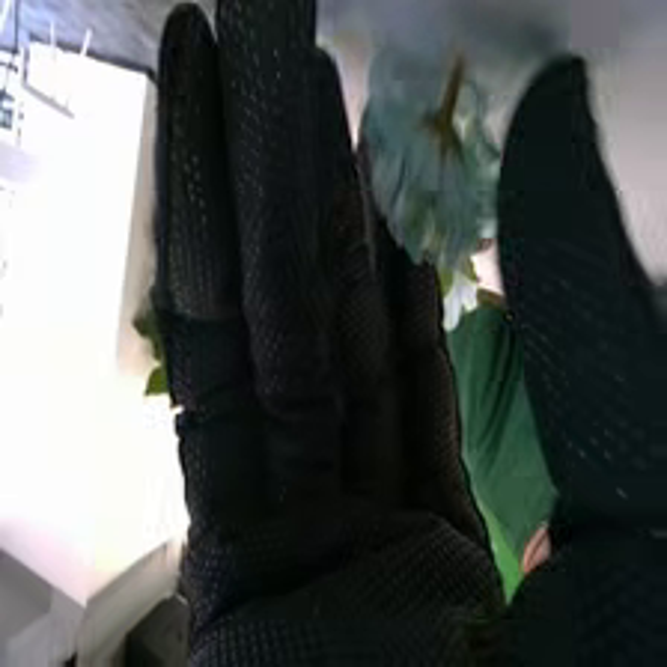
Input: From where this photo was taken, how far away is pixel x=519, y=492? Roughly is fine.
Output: 722 millimetres.
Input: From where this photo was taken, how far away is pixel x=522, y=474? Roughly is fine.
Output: 718 millimetres.
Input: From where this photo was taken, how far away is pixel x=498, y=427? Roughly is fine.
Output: 746 millimetres.
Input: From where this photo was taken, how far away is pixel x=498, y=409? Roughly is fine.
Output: 742 millimetres.
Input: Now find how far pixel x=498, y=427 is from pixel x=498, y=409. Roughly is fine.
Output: Best guess: 23 millimetres.
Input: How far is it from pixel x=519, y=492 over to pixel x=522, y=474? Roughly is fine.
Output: I'd say 23 millimetres.
